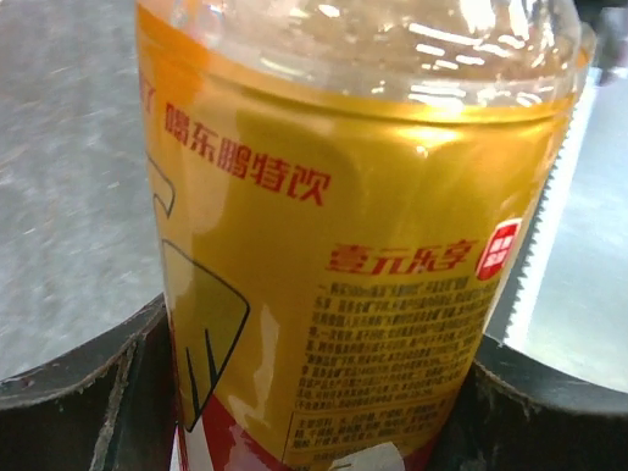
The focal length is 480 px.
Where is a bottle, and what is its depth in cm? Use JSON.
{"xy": [359, 98], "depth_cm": 5.7}
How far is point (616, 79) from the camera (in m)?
0.472
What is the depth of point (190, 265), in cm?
7.9
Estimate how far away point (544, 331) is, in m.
0.410
